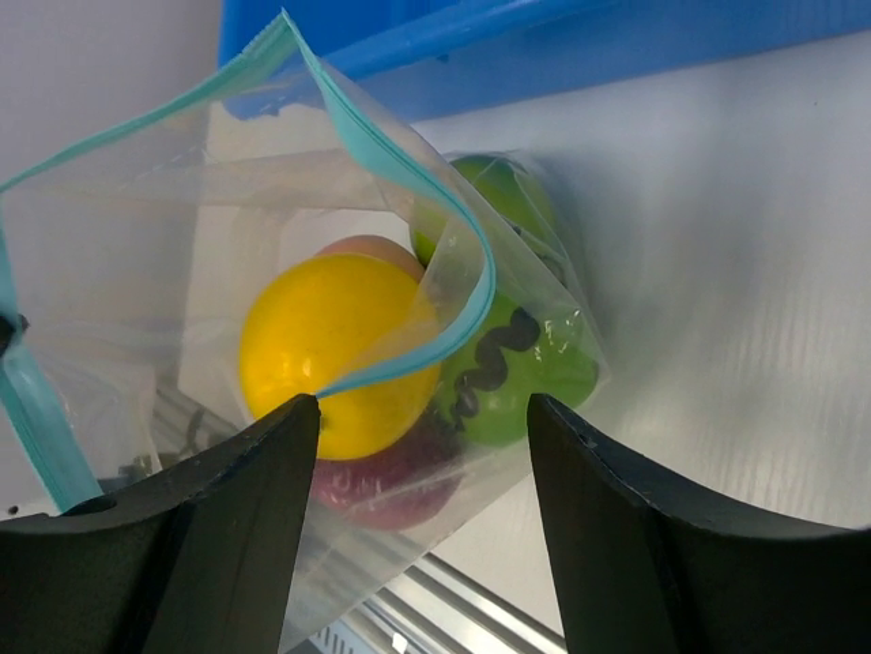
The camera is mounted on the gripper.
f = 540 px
After rotating the image 180 degrees, does the yellow fruit near <316, 320> appear to the left of the lime-green fruit near <512, 191>?
=> No.
If you cut the photo vertically between the yellow fruit near <316, 320> and the lime-green fruit near <512, 191>, would the lime-green fruit near <512, 191> be on the left-hand piece?
=> No.
